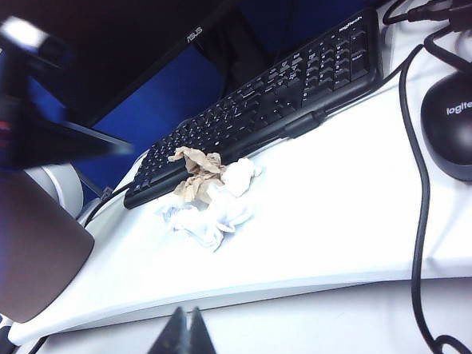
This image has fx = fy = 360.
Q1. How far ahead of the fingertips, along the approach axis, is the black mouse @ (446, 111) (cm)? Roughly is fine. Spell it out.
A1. Thirteen centimetres.

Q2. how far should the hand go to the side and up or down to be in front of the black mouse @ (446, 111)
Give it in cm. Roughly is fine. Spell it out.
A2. Right by thirteen centimetres, then up by zero centimetres.

